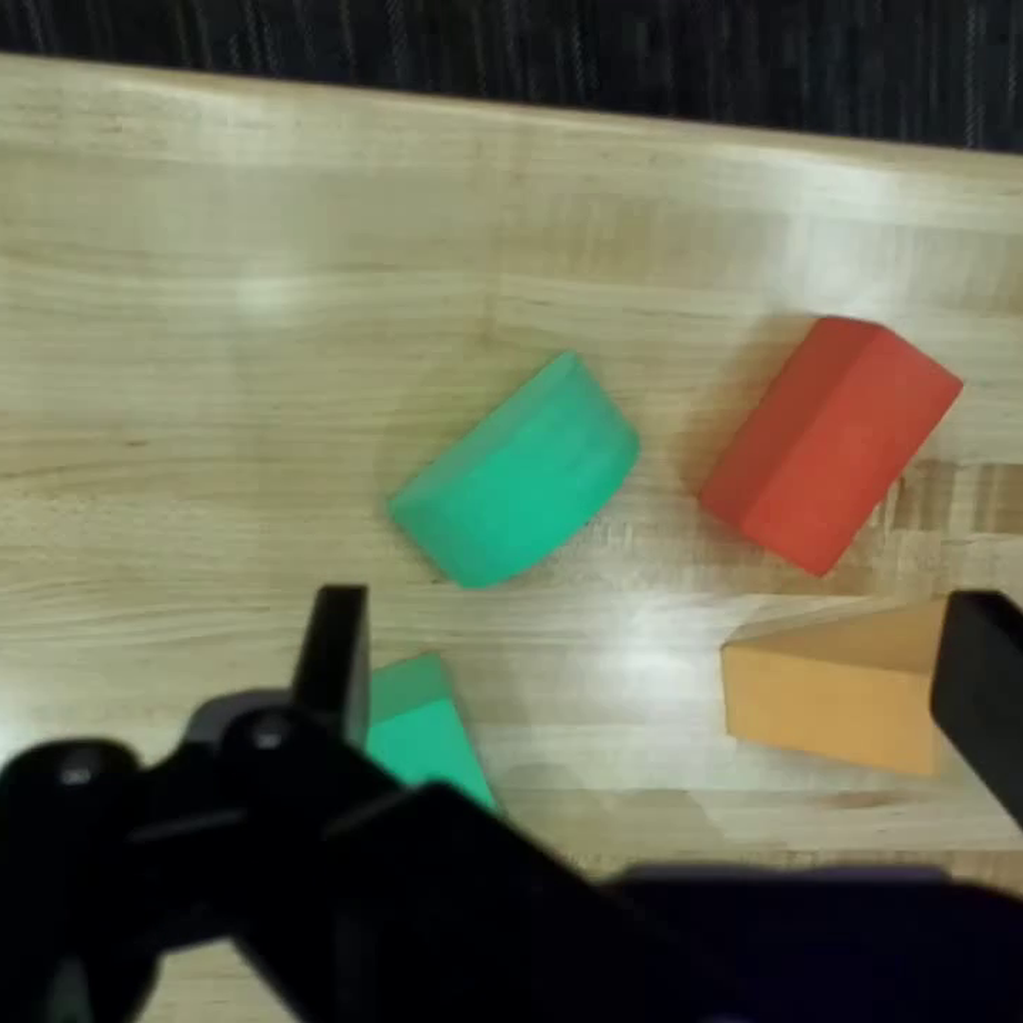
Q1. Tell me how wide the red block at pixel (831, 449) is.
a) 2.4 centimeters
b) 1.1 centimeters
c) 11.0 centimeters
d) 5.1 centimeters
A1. d) 5.1 centimeters

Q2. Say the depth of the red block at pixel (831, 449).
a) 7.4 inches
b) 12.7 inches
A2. b) 12.7 inches

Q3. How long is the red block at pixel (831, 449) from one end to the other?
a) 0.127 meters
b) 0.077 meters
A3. b) 0.077 meters

